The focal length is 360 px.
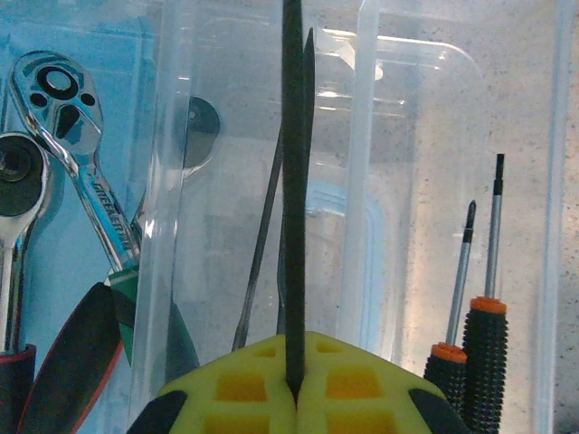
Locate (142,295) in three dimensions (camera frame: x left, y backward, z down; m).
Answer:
(0.053, -0.127, 0.027)

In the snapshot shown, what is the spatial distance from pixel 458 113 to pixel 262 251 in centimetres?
16.4

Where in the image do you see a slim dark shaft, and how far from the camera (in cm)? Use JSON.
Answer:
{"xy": [291, 181], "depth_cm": 5.9}

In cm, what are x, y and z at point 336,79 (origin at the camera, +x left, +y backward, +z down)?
(-3.0, -23.7, -9.5)

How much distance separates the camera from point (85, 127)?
135mm

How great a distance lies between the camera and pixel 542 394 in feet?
0.79

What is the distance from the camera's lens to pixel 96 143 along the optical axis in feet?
0.45

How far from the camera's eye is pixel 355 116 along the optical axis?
9.33 inches

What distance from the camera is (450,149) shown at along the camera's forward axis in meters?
0.24

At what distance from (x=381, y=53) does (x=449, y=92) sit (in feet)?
0.18

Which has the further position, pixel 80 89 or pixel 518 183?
pixel 518 183

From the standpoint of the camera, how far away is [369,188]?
0.773ft

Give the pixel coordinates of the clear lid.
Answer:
(415, 117)

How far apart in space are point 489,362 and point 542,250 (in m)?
0.17

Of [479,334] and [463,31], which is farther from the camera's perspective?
[463,31]

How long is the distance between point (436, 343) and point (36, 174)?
241 mm

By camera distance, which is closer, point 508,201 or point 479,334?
point 479,334

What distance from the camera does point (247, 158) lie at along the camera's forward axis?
22.9cm

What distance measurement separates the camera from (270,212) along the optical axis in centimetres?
22.9
